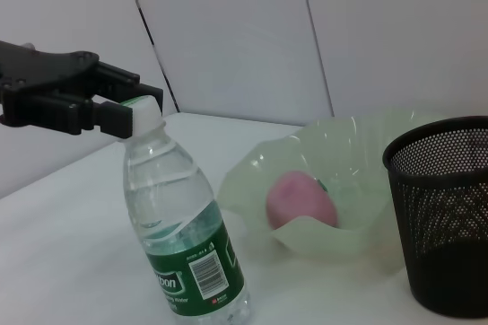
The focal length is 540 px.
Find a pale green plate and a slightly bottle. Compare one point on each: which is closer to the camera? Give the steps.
Pale green plate: at (340, 152), depth ≈ 55.3 cm
Slightly bottle: at (174, 213), depth ≈ 35.0 cm
Depths: 35.0 < 55.3
Answer: slightly bottle
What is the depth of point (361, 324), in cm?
37.0
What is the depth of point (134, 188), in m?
0.351
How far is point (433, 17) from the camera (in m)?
0.513
